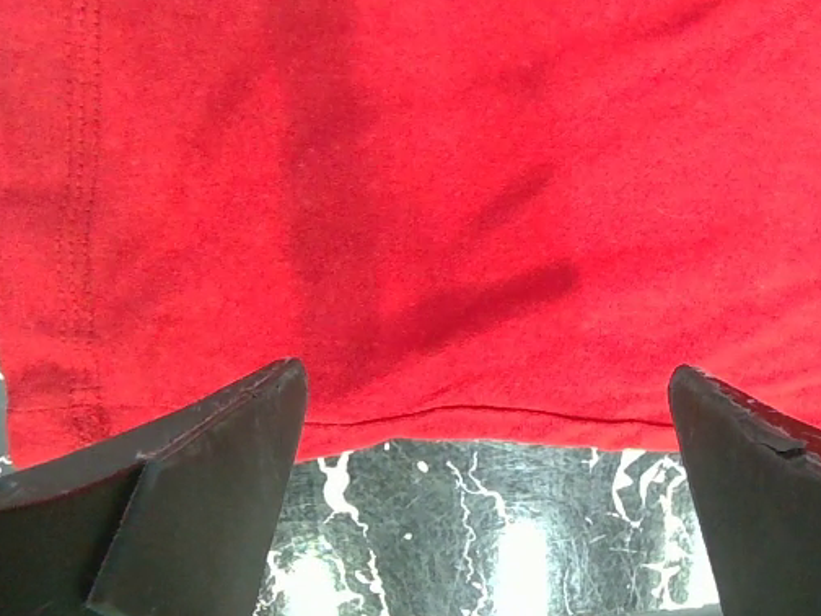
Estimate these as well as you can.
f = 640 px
How far must the jaws travel forward to reach the level of the hem at (x=494, y=418), in centimetres? Digits only.
=> 2.8
Estimate the left/right move needed to align the gripper with the hem at (x=494, y=418). Answer in centimetres.
=> right: 0.1
